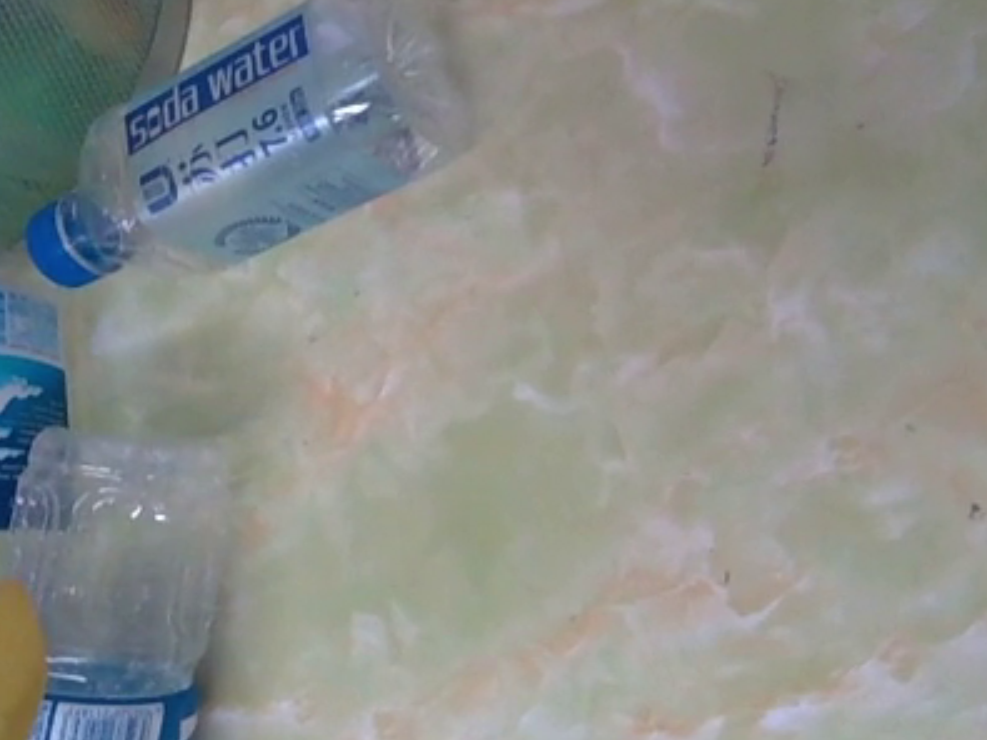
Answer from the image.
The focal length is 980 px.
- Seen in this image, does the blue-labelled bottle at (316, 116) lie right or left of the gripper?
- left
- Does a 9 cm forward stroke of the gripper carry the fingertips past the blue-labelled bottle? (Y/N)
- N
